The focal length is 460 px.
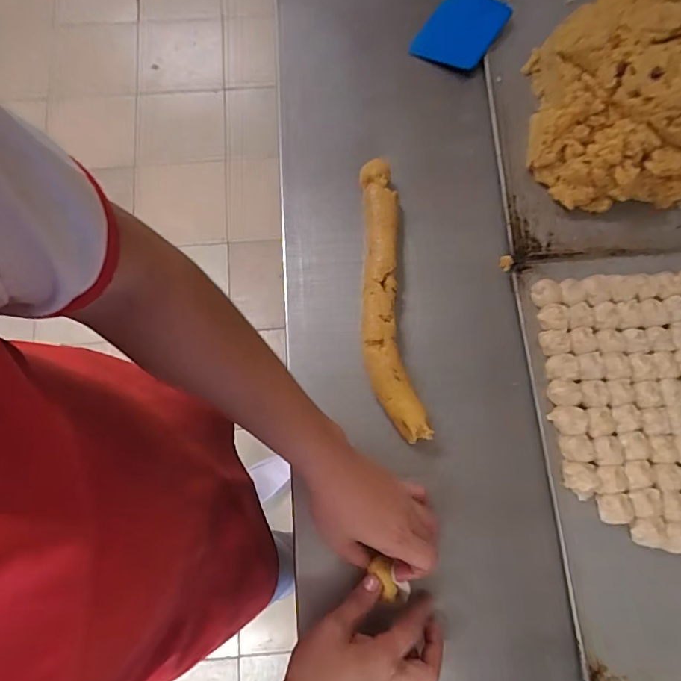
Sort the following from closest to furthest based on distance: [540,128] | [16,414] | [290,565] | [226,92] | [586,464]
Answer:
1. [16,414]
2. [586,464]
3. [540,128]
4. [290,565]
5. [226,92]

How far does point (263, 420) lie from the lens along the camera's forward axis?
0.384 metres

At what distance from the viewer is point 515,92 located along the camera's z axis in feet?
2.135

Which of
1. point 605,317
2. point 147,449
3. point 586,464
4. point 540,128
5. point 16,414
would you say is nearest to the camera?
point 16,414

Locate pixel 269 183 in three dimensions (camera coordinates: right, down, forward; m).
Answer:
(-0.241, -0.530, 1.650)

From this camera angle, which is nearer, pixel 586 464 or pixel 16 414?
pixel 16 414

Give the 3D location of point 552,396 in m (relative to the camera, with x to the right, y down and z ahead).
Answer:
(0.233, 0.064, 0.502)

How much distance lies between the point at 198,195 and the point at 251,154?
26.9cm

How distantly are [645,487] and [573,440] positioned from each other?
8.5cm

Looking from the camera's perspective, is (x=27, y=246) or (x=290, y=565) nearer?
(x=27, y=246)

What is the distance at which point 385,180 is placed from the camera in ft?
1.887

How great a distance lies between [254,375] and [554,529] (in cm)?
36.0

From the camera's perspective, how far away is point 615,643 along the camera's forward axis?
436 mm

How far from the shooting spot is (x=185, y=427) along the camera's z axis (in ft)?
1.615

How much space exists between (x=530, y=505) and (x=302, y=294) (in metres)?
0.353

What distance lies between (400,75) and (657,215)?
1.257 ft

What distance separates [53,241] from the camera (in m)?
0.244

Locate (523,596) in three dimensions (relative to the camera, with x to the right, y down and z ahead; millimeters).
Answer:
(192, 268, 458)

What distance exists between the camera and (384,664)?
362mm

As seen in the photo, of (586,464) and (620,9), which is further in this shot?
(620,9)

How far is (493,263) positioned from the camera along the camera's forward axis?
568 mm

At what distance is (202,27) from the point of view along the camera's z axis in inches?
68.21

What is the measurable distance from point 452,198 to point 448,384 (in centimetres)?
23.7
